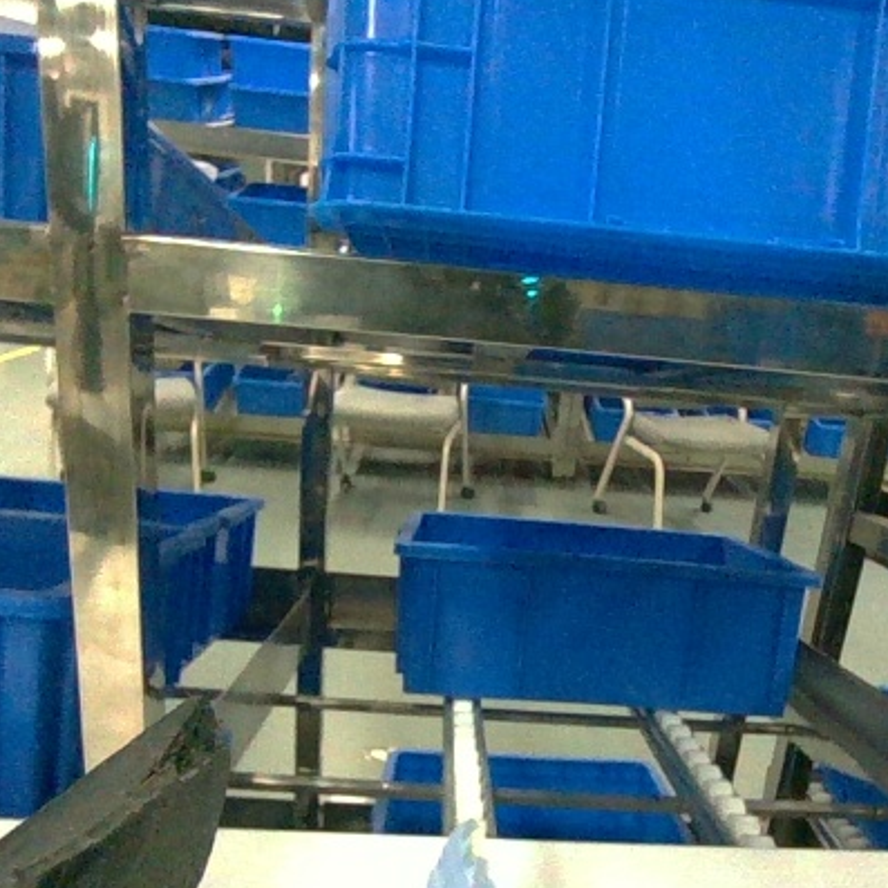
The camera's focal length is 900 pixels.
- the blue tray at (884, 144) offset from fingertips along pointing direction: 416 mm.
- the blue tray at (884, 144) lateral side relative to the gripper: Right.
